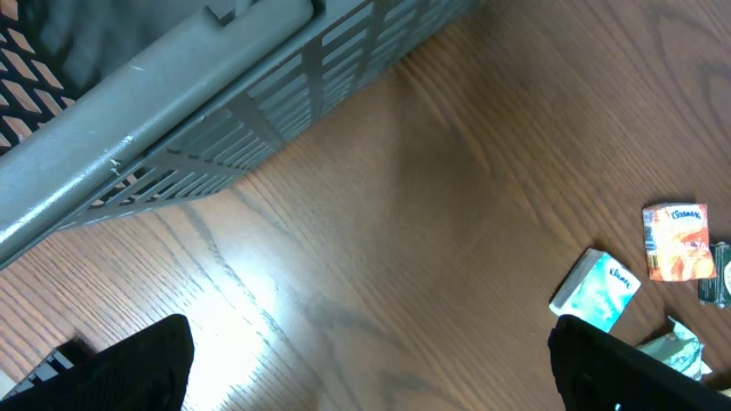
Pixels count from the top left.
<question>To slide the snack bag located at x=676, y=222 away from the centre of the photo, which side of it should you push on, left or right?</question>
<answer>Left.</answer>
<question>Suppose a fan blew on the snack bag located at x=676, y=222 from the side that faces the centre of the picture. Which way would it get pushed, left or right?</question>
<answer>Right.</answer>
